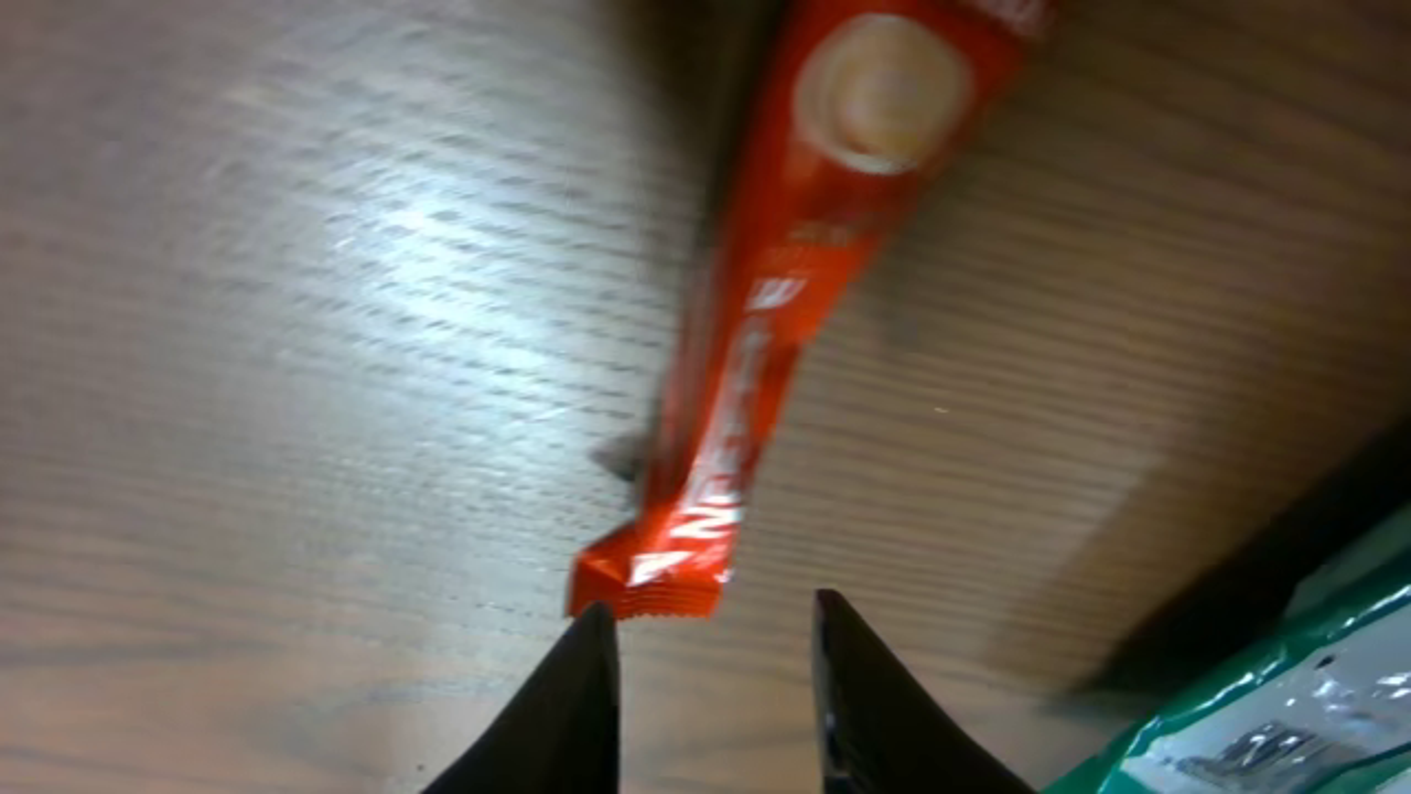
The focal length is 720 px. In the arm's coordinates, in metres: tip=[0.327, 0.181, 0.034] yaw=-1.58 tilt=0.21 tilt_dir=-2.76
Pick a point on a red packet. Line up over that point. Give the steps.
Red packet: at (894, 67)
Where the gripper would land: (686, 523)
Gap right in the picture ≈ 0.022 m
Gap up in the picture ≈ 0.067 m
Picture right, in the arm's axes = (cos(yaw), sin(yaw)) = (cos(-1.58), sin(-1.58)) = (-0.009, -1.000)
Picture up, in the arm's axes = (-sin(yaw), cos(yaw)) = (1.000, -0.009)
Move = gap right × picture right + gap up × picture up = 0.022 × (-0.009, -1.000) + 0.067 × (1.000, -0.009) = (0.067, -0.023) m
Target = tip + move = (0.327, 0.181) + (0.067, -0.023) = (0.394, 0.158) m
Length of the move = √(0.067² + (-0.023)²) = 0.071 m
Lined up already (within 0.02 m)? 0.071 ≥ 0.02, so no
